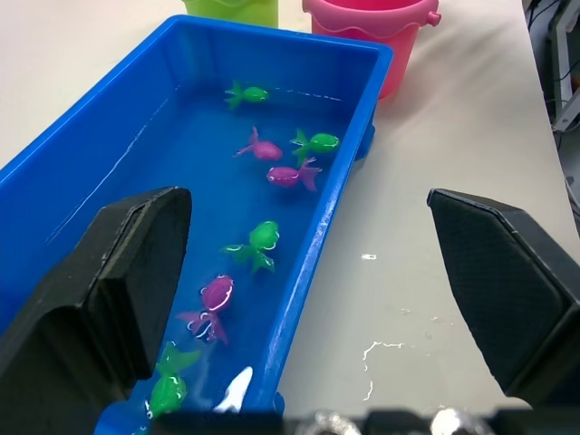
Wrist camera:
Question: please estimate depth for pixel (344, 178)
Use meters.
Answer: Its depth is about 0.202 m.

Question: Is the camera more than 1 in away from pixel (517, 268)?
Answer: Yes.

